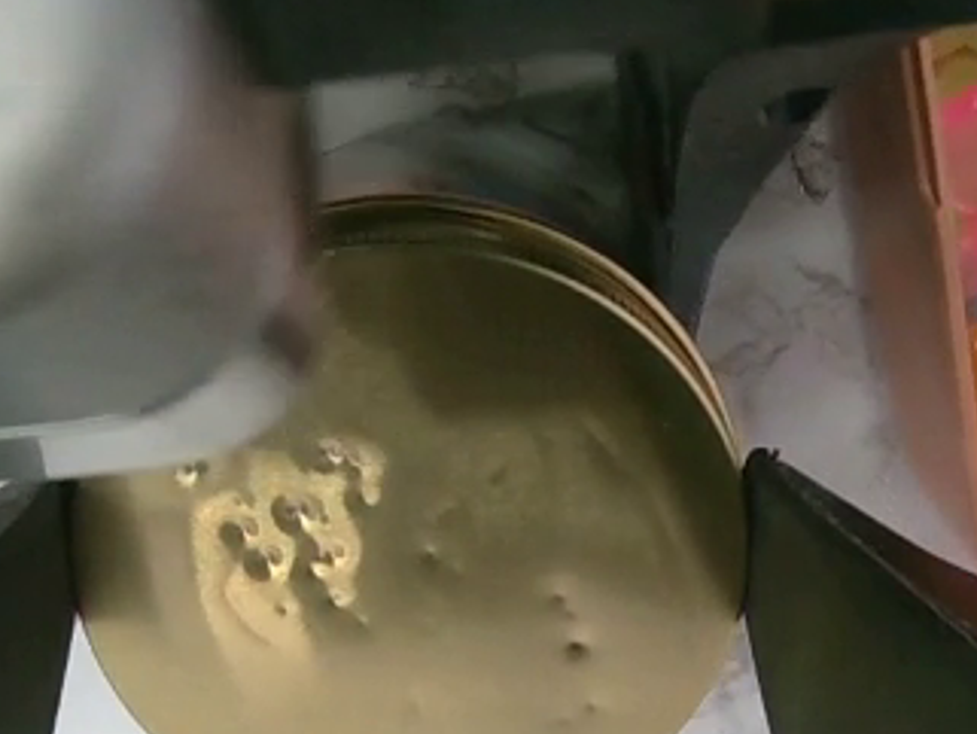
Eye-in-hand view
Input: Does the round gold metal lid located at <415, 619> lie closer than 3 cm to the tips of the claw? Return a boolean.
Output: True
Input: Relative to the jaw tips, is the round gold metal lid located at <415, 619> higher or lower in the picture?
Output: Lower
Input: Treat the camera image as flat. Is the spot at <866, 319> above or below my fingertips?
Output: Above
